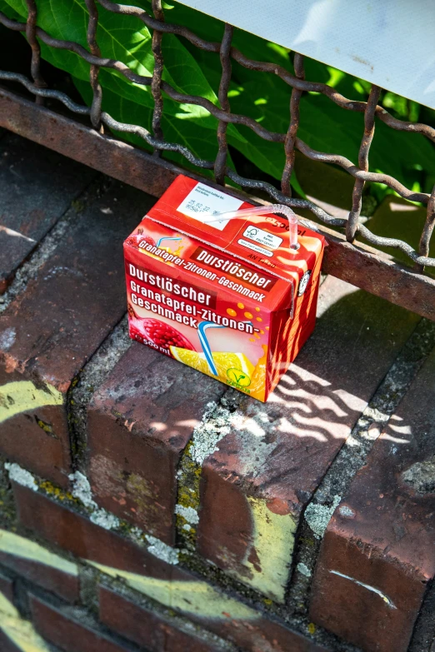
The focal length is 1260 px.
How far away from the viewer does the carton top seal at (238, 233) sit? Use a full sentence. The carton top seal at (238, 233) appears at a camera distance of 28.8 inches.
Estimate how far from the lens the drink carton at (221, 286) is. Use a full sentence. Measured from the camera, the drink carton at (221, 286) is 27.8 inches away.
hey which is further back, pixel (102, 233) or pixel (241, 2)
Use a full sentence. Between pixel (241, 2) and pixel (102, 233), the one that lies farther from the camera is pixel (102, 233).
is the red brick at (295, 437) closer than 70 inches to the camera yes
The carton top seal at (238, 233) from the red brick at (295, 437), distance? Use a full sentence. The distance of the carton top seal at (238, 233) from the red brick at (295, 437) is about 4.9 inches.
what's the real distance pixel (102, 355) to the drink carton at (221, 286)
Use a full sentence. Taking depth into account, pixel (102, 355) and the drink carton at (221, 286) are 4.3 inches apart.
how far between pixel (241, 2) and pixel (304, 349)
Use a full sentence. Pixel (241, 2) and pixel (304, 349) sit about 8.9 inches from each other.
